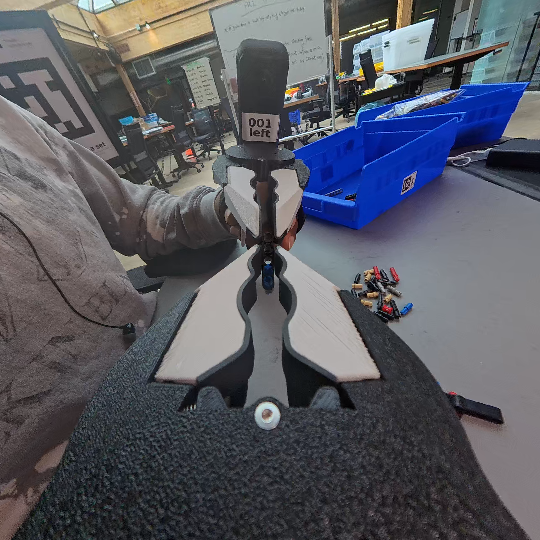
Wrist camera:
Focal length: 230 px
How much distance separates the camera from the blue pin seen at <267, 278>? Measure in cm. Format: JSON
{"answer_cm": 13.2}

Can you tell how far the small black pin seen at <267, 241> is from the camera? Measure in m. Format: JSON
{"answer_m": 0.146}

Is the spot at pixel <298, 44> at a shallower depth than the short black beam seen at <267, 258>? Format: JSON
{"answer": false}

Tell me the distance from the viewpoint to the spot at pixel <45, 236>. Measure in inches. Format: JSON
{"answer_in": 8.5}

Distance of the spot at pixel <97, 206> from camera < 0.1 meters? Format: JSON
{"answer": false}

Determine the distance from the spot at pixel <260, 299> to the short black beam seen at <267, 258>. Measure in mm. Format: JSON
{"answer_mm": 169}

